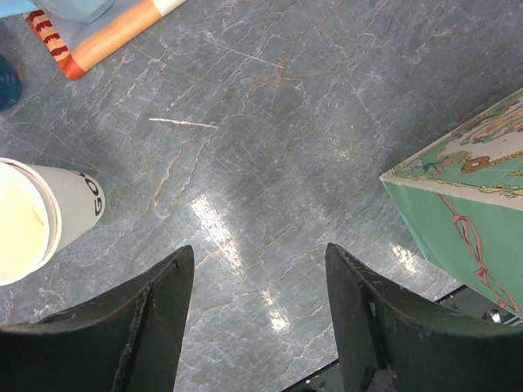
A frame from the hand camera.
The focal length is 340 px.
**Question:** Tell me how far the end effector's fingertips are from the paper cup at 14,215. Measure in mm.
**Answer:** 192

